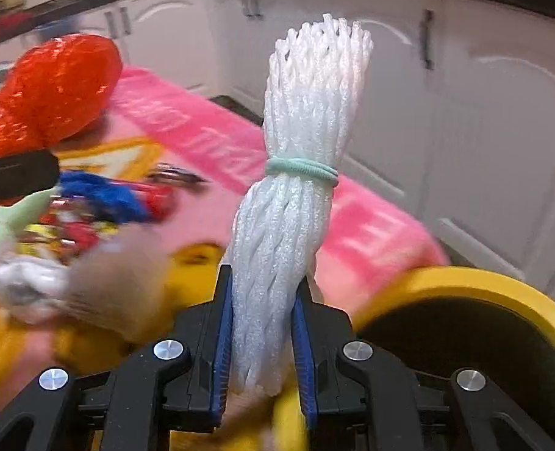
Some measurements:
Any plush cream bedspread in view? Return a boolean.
False
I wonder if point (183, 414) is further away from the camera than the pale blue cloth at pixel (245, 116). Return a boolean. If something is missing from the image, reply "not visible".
not visible
Is point (247, 358) less than 25 cm from the camera? Return a boolean.
True
Give a pixel on a yellow-rimmed bin, and its distance along the optical axis in centimetres. If something is missing from the image, reply "not visible".
(479, 277), 31.1 cm
